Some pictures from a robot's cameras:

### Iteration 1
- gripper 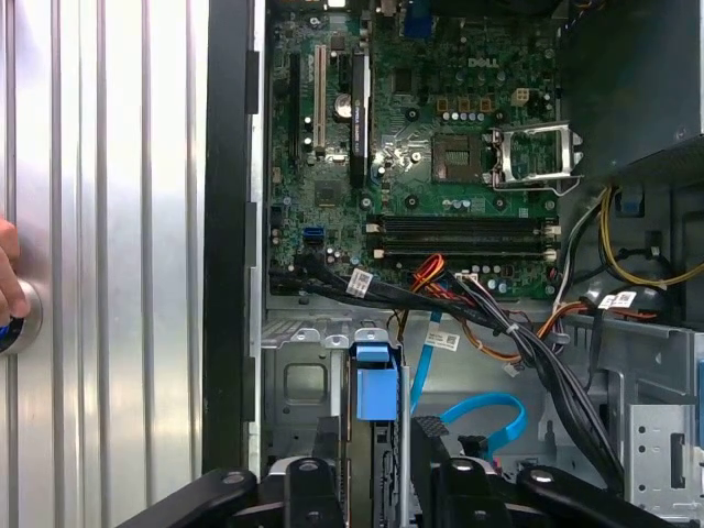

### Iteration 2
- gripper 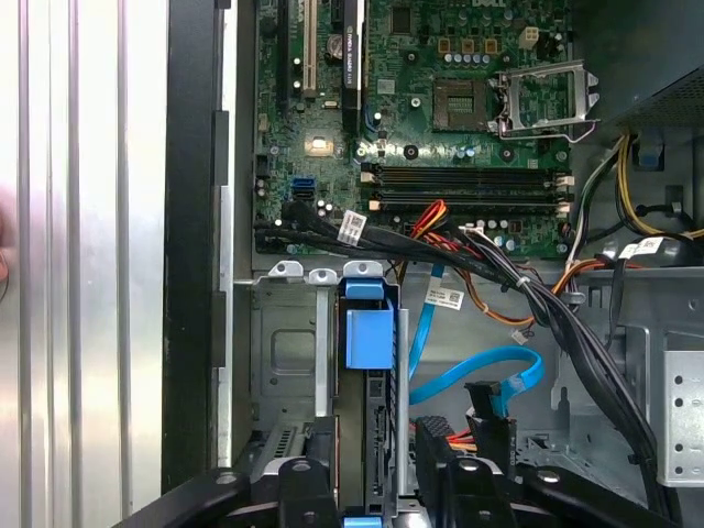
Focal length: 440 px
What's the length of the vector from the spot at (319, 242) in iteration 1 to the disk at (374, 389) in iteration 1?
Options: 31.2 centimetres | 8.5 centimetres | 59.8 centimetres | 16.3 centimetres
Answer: 16.3 centimetres
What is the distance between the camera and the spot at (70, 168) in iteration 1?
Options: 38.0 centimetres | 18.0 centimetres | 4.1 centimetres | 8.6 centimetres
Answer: 38.0 centimetres
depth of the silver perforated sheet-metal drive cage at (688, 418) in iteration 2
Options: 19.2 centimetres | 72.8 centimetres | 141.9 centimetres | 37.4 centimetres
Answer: 19.2 centimetres
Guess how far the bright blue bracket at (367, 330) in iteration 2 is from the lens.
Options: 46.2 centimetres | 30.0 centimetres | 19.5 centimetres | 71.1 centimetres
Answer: 19.5 centimetres
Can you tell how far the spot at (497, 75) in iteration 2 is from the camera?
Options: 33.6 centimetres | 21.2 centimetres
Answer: 33.6 centimetres
